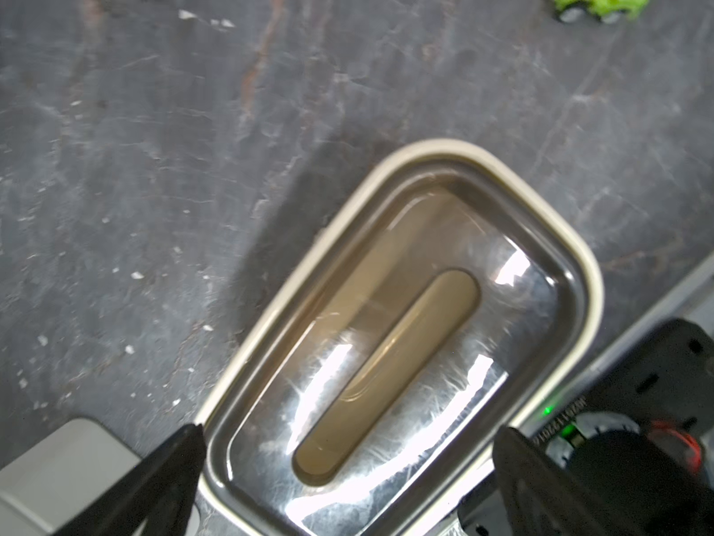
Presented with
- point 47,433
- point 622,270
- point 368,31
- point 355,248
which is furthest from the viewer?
point 47,433

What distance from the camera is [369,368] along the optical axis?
0.144 m

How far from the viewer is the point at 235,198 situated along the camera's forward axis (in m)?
0.192

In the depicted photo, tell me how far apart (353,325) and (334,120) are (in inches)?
4.64

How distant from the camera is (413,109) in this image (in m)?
0.182

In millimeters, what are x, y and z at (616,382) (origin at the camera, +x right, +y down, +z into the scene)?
(173, 71, 202)

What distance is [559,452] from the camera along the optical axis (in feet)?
0.648

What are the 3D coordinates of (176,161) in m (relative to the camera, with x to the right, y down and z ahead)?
(-0.114, -0.063, 0.189)

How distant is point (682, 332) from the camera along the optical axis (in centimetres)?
19.7

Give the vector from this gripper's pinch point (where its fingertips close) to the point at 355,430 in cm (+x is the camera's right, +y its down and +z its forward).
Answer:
(-0.1, 2.5, 5.6)

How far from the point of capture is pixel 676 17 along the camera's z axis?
17.1 cm

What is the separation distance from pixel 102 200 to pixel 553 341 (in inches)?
10.65

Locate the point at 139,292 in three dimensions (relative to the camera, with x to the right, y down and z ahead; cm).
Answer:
(-14.8, 1.6, 20.2)

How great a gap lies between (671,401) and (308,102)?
0.300 meters

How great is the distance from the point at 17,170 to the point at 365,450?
0.269 m

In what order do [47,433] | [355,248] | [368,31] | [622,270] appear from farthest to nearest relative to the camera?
[47,433]
[622,270]
[368,31]
[355,248]

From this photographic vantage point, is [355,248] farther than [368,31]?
No

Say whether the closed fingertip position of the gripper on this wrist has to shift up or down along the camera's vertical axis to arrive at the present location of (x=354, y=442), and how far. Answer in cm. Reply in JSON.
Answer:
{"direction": "down", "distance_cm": 3.2}

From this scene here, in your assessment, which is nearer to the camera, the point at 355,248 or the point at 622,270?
the point at 355,248

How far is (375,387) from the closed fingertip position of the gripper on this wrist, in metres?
0.052

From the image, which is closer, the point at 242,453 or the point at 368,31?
the point at 242,453

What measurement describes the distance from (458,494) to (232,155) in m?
0.214

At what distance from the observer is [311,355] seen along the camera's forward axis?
142mm

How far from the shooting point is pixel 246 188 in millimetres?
191

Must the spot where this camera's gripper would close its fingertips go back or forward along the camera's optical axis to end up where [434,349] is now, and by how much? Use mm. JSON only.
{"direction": "forward", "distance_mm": 48}

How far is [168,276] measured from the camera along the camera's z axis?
0.657 feet

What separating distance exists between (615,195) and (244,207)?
0.765 ft
